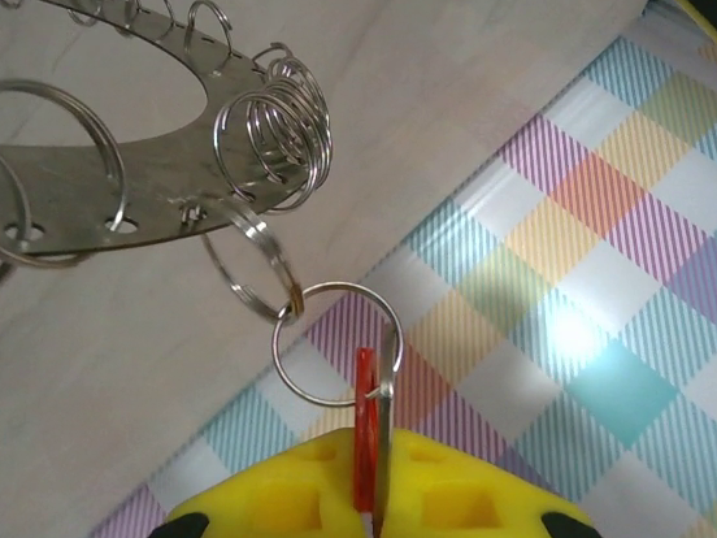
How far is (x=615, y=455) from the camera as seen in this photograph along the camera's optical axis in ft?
1.796

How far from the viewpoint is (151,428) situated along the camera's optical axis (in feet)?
1.653

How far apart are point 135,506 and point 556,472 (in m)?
0.495

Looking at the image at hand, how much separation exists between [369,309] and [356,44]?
37.3cm

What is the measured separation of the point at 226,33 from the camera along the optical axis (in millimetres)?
234

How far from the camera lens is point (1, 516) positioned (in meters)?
0.423

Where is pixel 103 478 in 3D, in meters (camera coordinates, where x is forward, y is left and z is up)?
(0.505, 0.253, -0.208)

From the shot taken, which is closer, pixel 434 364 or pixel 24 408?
pixel 24 408

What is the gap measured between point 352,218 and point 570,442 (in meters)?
0.345

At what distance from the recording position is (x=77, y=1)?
19.7cm

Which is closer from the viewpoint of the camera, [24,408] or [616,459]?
[24,408]

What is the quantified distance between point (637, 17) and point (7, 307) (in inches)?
30.49

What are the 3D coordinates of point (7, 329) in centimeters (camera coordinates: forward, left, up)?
(29.0, 20.0, -3.4)

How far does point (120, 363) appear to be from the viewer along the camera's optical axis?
390 mm

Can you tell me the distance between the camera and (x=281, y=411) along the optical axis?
62.4 cm

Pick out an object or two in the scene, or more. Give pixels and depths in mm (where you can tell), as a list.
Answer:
- small split ring (338, 342)
- keyring (122, 181)
- key (365, 400): 75 mm

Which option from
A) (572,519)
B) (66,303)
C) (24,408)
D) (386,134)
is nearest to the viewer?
(572,519)

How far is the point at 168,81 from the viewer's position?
25.2cm
